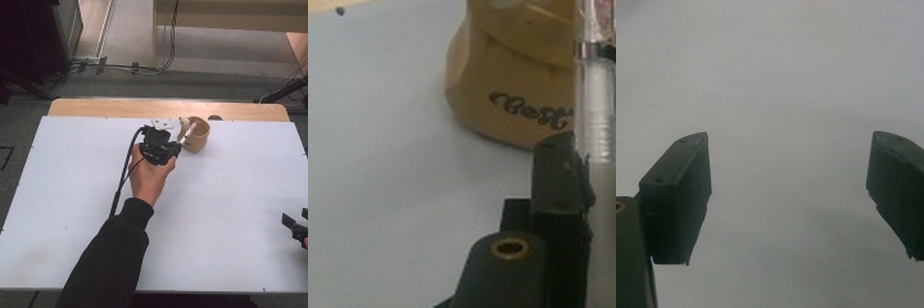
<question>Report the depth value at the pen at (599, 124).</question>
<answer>Close to 10.4 cm.</answer>
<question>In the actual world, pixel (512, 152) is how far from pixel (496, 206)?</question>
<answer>I'd say 2.9 cm.</answer>
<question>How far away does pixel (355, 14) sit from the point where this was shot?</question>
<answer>I'd say 26.8 cm.</answer>
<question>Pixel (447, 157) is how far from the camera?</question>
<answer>Looks like 22.1 cm.</answer>
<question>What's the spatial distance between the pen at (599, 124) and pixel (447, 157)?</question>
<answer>About 12.3 cm apart.</answer>
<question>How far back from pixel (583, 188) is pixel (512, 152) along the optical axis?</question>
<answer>Roughly 13.5 cm farther from the camera.</answer>
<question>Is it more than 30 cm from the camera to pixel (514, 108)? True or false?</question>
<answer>false</answer>
